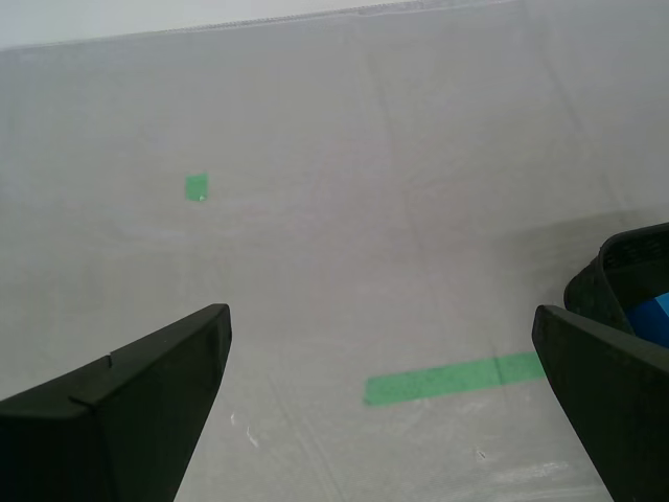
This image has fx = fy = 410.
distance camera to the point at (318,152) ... 404 mm.
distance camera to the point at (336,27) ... 477 mm.
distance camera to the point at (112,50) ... 470 mm.
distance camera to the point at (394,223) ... 371 mm.
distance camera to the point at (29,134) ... 421 mm.
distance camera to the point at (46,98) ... 441 mm.
